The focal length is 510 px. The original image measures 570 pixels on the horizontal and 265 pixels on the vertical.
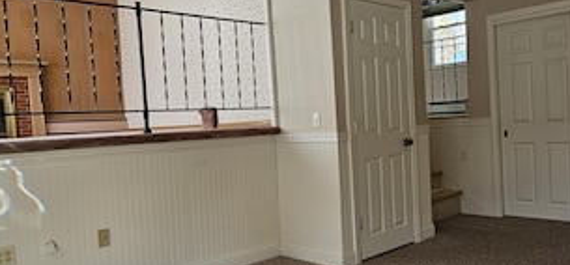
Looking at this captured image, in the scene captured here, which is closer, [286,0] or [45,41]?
[286,0]

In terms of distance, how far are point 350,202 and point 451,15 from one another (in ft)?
14.4

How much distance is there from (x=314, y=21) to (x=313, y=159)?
100 centimetres

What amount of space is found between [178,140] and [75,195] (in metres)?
0.72

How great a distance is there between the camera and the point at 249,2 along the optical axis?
17.1ft

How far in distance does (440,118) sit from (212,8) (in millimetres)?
2805

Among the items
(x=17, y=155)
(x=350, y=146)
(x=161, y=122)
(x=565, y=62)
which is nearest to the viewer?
(x=17, y=155)

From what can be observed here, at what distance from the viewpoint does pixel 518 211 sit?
476cm

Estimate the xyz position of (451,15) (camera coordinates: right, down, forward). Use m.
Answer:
(2.34, -1.63, 6.98)

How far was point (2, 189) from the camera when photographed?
111 inches

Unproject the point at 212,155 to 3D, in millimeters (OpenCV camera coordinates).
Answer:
(-502, 165, 3655)

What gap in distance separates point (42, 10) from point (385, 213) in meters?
6.09

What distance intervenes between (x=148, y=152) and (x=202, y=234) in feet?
2.30

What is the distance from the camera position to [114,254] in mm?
3197

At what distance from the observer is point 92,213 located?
312 centimetres

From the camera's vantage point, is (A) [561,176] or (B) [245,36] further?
(B) [245,36]

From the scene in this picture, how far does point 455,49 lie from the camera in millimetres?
6939

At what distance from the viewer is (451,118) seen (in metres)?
5.15

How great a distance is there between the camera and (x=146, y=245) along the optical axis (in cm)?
332

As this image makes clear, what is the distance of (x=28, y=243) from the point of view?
290 centimetres

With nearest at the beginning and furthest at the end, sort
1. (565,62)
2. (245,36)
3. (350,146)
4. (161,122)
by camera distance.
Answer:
1. (350,146)
2. (565,62)
3. (245,36)
4. (161,122)

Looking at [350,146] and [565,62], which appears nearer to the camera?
[350,146]

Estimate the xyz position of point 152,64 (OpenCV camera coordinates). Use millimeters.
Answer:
(-1817, -948, 7263)
